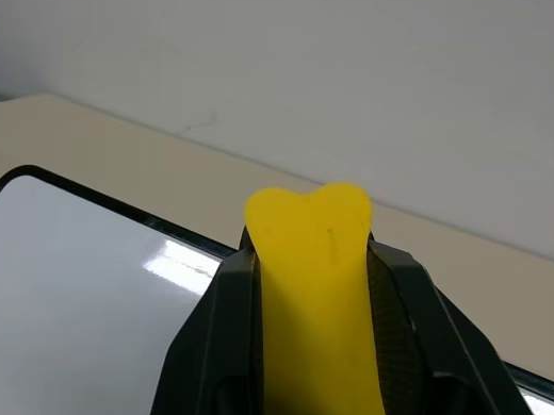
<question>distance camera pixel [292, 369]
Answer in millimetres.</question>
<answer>85 mm</answer>
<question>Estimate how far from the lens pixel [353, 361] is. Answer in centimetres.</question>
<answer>8.5 cm</answer>
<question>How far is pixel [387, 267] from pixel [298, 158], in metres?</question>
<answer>0.299 m</answer>
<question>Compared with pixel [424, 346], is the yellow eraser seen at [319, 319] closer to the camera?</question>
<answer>No</answer>
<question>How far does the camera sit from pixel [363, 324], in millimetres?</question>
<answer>87 mm</answer>
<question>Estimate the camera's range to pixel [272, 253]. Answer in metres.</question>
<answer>0.092 m</answer>
